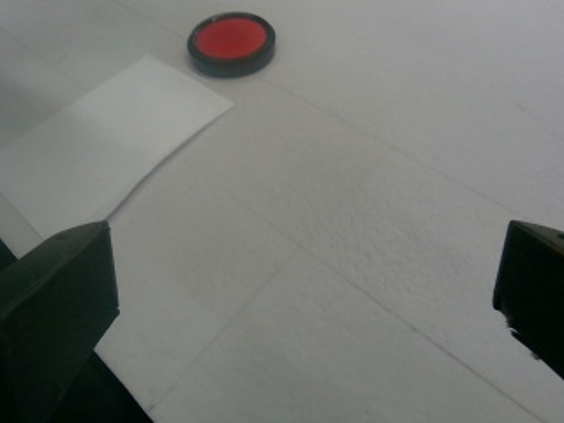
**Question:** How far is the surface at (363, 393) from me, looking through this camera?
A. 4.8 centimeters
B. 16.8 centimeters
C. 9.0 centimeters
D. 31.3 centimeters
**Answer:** B

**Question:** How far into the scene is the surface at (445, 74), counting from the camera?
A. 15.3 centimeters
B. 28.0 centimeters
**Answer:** B

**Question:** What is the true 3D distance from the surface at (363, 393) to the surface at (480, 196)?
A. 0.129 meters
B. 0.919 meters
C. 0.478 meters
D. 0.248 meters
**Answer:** A

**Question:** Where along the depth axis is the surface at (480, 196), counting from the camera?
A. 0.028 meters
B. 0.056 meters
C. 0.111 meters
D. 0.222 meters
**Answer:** D

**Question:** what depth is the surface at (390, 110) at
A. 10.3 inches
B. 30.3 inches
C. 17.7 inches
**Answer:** A

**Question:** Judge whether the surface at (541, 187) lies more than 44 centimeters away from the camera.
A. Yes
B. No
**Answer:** B

